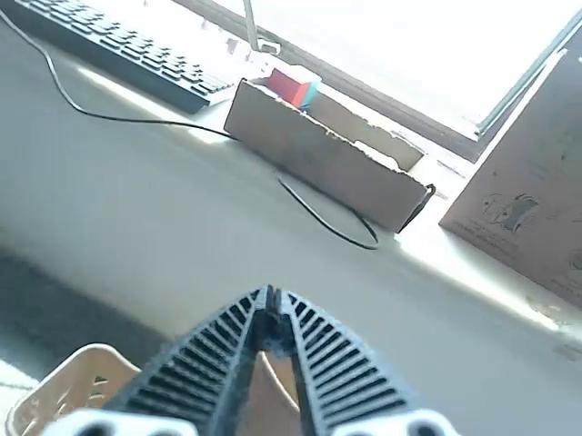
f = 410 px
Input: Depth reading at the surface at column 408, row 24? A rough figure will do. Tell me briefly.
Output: Somewhere near 0.62m.
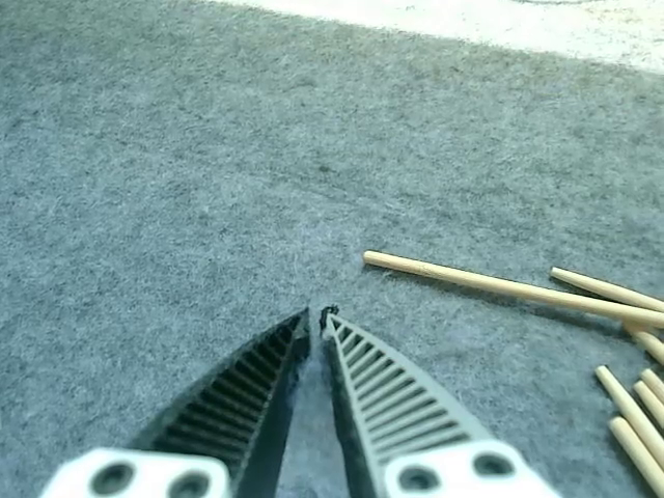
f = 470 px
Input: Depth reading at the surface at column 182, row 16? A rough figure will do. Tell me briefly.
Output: Somewhere near 0.32m.
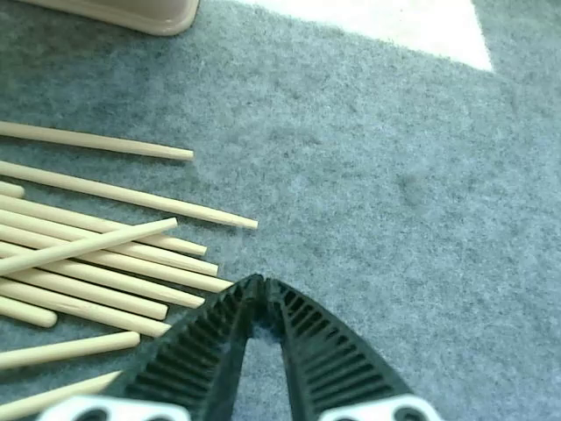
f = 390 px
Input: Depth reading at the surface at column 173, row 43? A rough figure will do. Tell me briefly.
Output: Somewhere near 0.21m.
